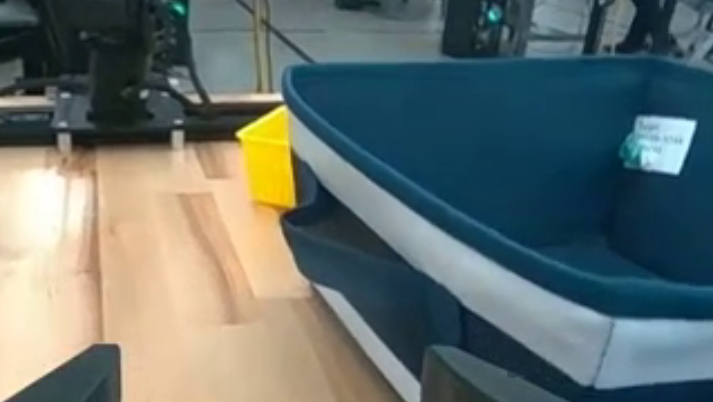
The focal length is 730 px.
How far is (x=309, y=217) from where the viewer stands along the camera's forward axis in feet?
1.189

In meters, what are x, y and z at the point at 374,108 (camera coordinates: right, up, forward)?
(0.009, 0.058, 0.476)

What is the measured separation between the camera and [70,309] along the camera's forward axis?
0.402 m

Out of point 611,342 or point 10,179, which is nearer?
point 611,342

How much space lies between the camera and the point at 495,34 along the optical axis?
4355 millimetres

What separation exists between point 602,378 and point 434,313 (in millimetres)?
74

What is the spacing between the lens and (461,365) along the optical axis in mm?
97

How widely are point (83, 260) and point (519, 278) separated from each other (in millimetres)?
323

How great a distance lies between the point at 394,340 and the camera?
330mm

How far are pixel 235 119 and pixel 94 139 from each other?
147 millimetres

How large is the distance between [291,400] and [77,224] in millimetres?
242

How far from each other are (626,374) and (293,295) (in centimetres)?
25.9

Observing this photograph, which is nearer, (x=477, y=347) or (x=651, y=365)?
(x=651, y=365)

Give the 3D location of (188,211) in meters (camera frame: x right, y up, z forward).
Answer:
(-0.130, -0.008, 0.549)

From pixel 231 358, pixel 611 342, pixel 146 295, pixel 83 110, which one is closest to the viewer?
pixel 611 342

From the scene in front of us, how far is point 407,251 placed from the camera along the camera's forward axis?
0.278m

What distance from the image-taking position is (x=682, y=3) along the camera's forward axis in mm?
4068

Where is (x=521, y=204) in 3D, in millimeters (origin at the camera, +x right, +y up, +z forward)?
(112, -4, 538)

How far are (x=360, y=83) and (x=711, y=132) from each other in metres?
0.229

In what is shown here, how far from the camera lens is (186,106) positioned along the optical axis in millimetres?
726

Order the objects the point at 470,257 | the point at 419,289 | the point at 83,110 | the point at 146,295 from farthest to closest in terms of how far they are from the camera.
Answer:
the point at 83,110
the point at 146,295
the point at 419,289
the point at 470,257

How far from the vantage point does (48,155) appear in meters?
0.625

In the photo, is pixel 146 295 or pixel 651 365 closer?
pixel 651 365
